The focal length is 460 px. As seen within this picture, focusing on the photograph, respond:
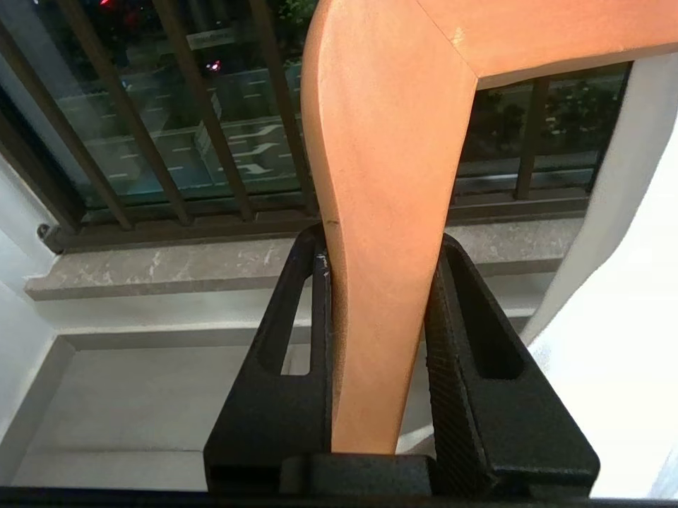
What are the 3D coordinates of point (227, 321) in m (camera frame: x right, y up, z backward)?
(-0.255, -0.154, -1.060)

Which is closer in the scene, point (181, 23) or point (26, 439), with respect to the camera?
point (181, 23)

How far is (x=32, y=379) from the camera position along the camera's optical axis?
1032mm

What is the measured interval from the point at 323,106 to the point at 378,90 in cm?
1.6

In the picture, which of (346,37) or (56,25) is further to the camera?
(56,25)

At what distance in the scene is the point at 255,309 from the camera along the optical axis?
102.3 cm

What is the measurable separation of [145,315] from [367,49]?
105.3 cm

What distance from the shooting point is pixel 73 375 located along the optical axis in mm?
1112

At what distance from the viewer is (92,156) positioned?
837mm

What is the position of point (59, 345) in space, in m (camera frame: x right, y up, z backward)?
(-0.675, -0.221, -1.104)

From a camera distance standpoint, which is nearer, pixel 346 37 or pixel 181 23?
pixel 346 37

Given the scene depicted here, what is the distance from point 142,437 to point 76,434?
0.533 ft

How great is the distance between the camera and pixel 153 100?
0.752 metres

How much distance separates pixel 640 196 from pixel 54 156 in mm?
1014

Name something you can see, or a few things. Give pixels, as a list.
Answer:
- wooden hanger [388, 176]

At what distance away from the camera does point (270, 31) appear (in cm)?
64.7

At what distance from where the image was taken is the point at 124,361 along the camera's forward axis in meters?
1.115

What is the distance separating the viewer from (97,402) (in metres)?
1.061
